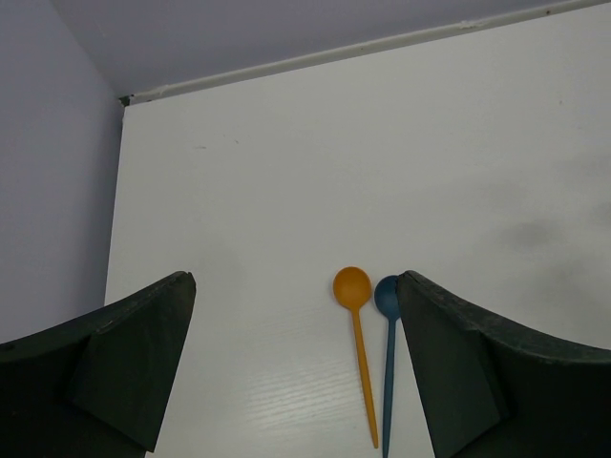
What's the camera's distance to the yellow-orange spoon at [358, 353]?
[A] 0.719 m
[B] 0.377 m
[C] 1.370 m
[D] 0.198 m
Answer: B
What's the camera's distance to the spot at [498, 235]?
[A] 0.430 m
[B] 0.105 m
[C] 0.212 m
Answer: A
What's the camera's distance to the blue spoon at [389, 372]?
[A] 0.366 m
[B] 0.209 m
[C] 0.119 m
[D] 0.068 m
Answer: A
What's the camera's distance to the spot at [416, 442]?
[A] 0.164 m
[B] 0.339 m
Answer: B
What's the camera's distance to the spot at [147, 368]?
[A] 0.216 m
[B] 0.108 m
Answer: B
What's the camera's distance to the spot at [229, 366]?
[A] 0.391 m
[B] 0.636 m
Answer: A
